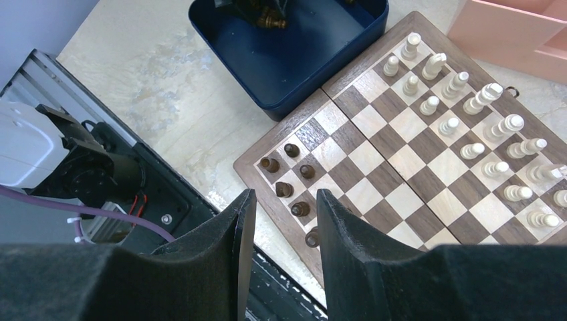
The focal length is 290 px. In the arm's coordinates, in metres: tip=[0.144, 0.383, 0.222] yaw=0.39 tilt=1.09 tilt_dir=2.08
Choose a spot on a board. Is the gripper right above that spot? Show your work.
Board: at (392, 168)
Going straight down, the gripper lands at: (324, 207)
Error right in the image: about 0.075 m
Error up in the image: about 0.041 m
Image right, in the arm's axes = (cos(yaw), sin(yaw)) = (cos(0.39), sin(0.39)) = (0.925, 0.380)
Image up, in the arm's axes = (-sin(yaw), cos(yaw)) = (-0.380, 0.925)
Move = error right * image right + error up * image up = 0.075 * (0.925, 0.380) + 0.041 * (-0.380, 0.925) = (0.054, 0.066) m
Target = tip + move = (0.144, 0.383) + (0.054, 0.066) = (0.198, 0.449) m
Length of the move = sqrt(0.054^2 + 0.066^2) = 0.085 m
Lined up (within 0.02 m)? 0.085 >= 0.02, so no
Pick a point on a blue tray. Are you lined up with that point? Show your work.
Blue tray: at (282, 63)
Going straight down, the gripper lands at: (324, 207)
Error right in the image: about -0.054 m
Error up in the image: about 0.191 m
Image right, in the arm's axes = (cos(yaw), sin(yaw)) = (cos(0.39), sin(0.39)) = (0.925, 0.380)
Image up, in the arm's axes = (-sin(yaw), cos(yaw)) = (-0.380, 0.925)
Move = error right * image right + error up * image up = -0.054 * (0.925, 0.380) + 0.191 * (-0.380, 0.925) = (-0.123, 0.156) m
Target = tip + move = (0.144, 0.383) + (-0.123, 0.156) = (0.021, 0.539) m
Length of the move = sqrt((-0.123)^2 + 0.156^2) = 0.199 m
Lined up (within 0.02 m)? 0.199 >= 0.02, so no
